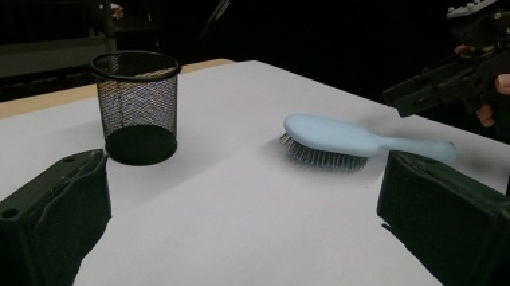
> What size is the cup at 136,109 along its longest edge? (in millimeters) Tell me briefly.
The actual length of the cup at 136,109 is close to 126 millimeters.
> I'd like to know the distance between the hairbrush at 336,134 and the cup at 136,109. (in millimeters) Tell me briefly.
The straight-line distance between the hairbrush at 336,134 and the cup at 136,109 is 224 millimeters.
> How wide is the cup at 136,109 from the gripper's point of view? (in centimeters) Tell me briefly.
The real width of the cup at 136,109 is roughly 7.5 centimeters.
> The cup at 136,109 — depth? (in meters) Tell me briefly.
In camera coordinates, the cup at 136,109 has a depth of 0.279 meters.
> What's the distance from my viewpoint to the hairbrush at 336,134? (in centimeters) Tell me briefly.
Measured from the camera, the hairbrush at 336,134 is 34.0 centimeters away.
